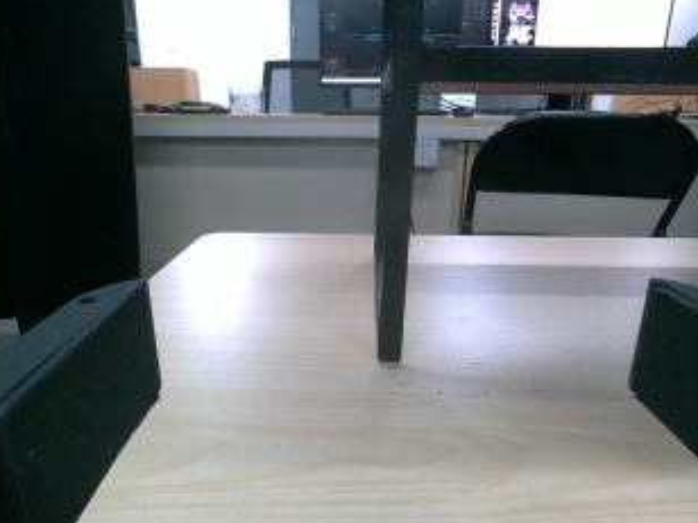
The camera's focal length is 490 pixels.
Of the spot at pixel <196, 401> and the black chair at pixel <579, 161>, the one in front from the camera's view is the spot at pixel <196, 401>.
Along the camera's viewing axis, the spot at pixel <336, 277> is 418 millimeters out.
The spot at pixel <556, 16> is at a depth of 1662 millimeters.
The spot at pixel <284, 379> has a depth from the camera of 269 millimeters.
Looking at the spot at pixel <207, 69> and the spot at pixel <581, 191>, the one further back is the spot at pixel <207, 69>.
The actual distance between the black chair at pixel <579, 161> and the spot at pixel <207, 69> is close to 3136 millimeters.
From where the picture was taken, the spot at pixel <526, 62> is about 259 millimeters away.
